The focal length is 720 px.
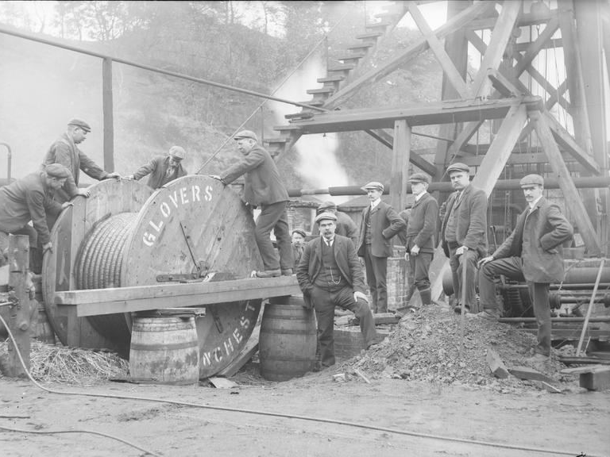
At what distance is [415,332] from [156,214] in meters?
3.29

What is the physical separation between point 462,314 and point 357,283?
6.15 feet

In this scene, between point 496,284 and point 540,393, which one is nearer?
point 540,393

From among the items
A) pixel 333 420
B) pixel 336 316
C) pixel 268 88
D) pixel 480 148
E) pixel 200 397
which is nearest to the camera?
pixel 333 420

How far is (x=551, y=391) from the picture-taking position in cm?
703

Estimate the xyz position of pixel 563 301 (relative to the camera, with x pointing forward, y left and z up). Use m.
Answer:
(9.01, -3.22, -0.92)

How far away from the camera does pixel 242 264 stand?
976 cm

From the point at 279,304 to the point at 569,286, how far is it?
3.81 metres

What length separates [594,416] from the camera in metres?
6.03

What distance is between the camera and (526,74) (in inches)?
746

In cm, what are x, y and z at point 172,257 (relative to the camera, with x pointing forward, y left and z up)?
(845, 155, -34)

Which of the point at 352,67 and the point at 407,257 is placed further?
the point at 352,67

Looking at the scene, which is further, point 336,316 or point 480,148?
point 480,148

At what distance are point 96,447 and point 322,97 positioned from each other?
1035cm

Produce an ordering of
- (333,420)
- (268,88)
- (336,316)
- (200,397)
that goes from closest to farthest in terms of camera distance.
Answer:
(333,420), (200,397), (336,316), (268,88)

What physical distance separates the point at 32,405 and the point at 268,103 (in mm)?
26936

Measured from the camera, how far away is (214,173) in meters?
27.4

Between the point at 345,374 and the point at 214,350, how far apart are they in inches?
78.5

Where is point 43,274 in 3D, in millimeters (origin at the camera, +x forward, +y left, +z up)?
(7998, 2913, -517)

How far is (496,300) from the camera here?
9.00 metres

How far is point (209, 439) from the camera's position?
16.9ft

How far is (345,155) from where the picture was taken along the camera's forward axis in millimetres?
35394

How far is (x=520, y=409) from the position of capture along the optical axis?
628cm
